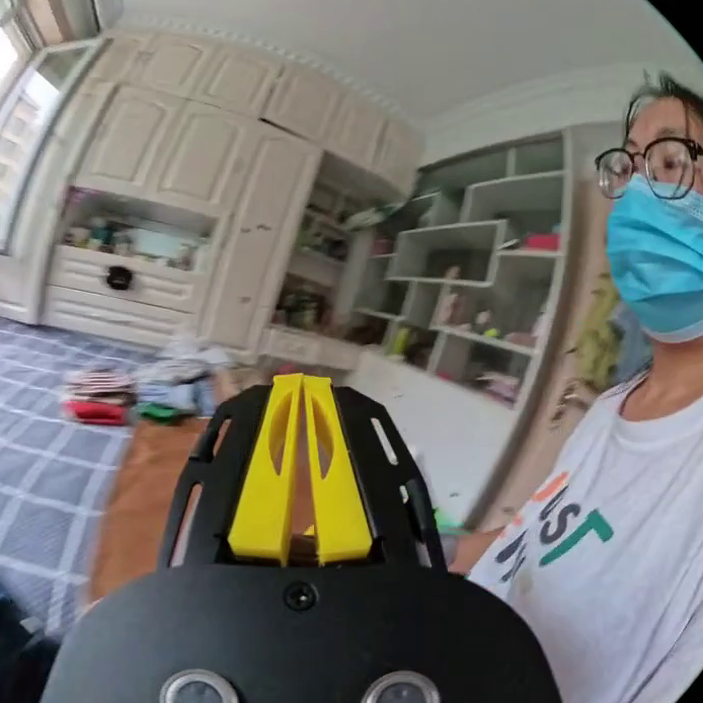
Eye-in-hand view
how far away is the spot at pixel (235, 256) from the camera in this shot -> ~6.3 feet
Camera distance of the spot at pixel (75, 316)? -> ~4.6 feet
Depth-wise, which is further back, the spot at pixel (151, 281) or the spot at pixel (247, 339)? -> the spot at pixel (247, 339)
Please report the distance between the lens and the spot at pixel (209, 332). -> ~6.4 feet
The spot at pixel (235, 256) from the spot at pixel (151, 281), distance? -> ~2.1 feet
